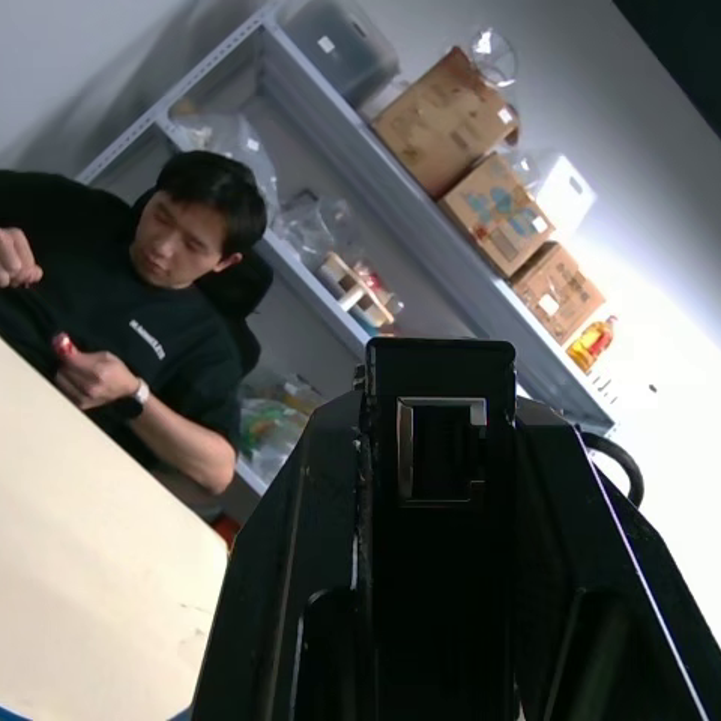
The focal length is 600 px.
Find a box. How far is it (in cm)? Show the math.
Position in the image: (491, 206)
Edge pixels: (468, 178), (535, 251)
Span in the image = √((535 − 468)² + (251 − 178)²) = 99 px
Actual span ≈ 26.6 cm
Depth = focal length × actual span ÷ span in the image = 600 × 26.6 ÷ 99 = 161.2 cm
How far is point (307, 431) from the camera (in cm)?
8.1
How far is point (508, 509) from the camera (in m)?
0.08
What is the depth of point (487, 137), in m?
1.50
